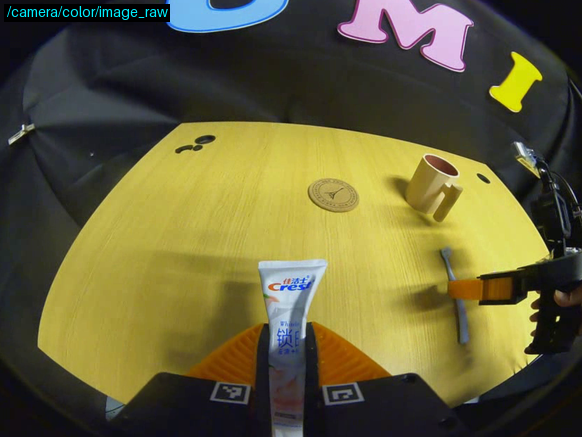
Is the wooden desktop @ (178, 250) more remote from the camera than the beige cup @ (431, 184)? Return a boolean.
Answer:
False
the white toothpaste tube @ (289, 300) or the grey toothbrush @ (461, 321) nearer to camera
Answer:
white toothpaste tube
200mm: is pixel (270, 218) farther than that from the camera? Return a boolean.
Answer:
True
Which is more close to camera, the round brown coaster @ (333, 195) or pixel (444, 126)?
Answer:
round brown coaster @ (333, 195)
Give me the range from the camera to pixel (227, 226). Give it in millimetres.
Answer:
315
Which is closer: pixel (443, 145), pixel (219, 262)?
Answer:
pixel (219, 262)
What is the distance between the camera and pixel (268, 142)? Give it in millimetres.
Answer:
522
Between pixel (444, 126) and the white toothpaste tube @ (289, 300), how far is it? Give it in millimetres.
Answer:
714
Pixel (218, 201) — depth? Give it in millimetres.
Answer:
352
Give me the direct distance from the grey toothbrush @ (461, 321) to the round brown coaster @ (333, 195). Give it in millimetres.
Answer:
316
